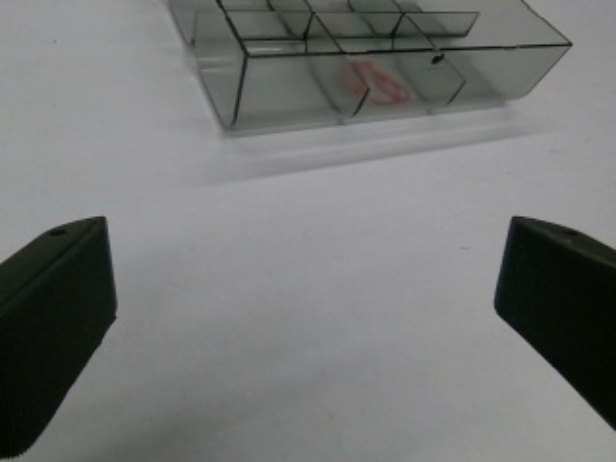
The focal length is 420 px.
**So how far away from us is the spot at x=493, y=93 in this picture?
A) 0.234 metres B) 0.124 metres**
A) 0.234 metres

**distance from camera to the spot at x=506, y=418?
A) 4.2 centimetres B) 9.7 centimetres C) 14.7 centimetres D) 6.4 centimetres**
C) 14.7 centimetres

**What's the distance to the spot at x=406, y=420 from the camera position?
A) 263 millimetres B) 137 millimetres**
B) 137 millimetres

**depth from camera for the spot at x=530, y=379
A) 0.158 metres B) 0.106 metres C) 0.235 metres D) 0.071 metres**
A) 0.158 metres

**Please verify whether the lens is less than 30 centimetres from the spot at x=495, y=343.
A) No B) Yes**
B) Yes

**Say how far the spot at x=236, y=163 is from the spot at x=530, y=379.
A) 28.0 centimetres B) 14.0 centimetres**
B) 14.0 centimetres

